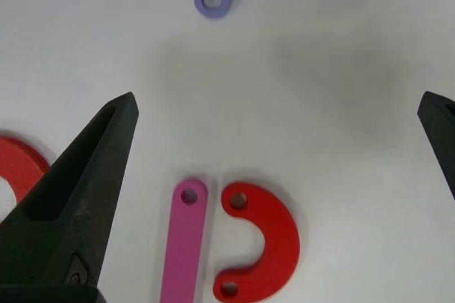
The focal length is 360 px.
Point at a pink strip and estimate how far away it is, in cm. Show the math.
Location: (188, 211)
Edge pixels: (166, 246), (200, 250)
Size in pixels = √((200 − 166)² + (250 − 246)²) = 34 px
True size ≈ 1.9 cm
Depth = focal length × true size ÷ size in pixels = 360 × 1.9 ÷ 34 = 20.1 cm
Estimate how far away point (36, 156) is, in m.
0.197
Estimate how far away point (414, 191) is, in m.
0.194
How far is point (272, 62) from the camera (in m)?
0.190
